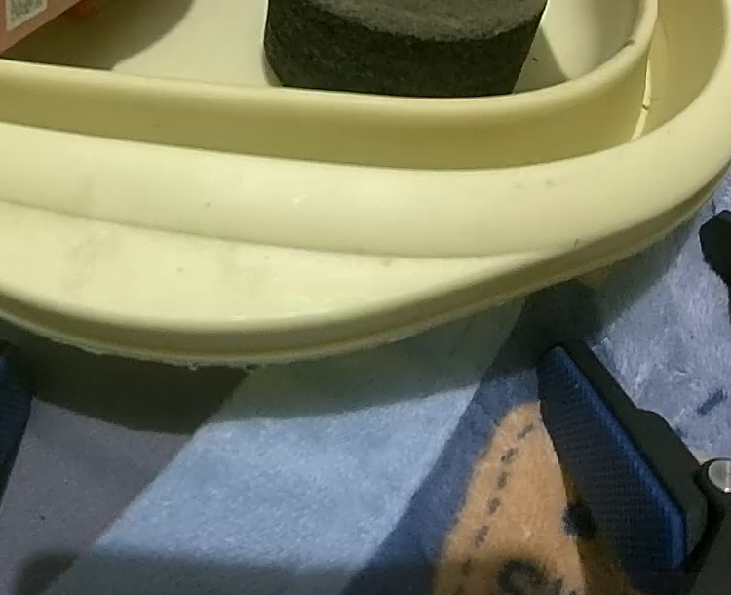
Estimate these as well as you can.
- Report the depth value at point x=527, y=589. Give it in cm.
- About 9.4 cm
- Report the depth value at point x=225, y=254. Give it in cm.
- About 7.6 cm
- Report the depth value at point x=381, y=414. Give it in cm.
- About 10.4 cm
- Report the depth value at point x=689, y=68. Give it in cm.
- About 12.0 cm
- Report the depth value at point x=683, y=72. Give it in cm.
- About 12.2 cm
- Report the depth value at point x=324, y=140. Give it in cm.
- About 9.4 cm
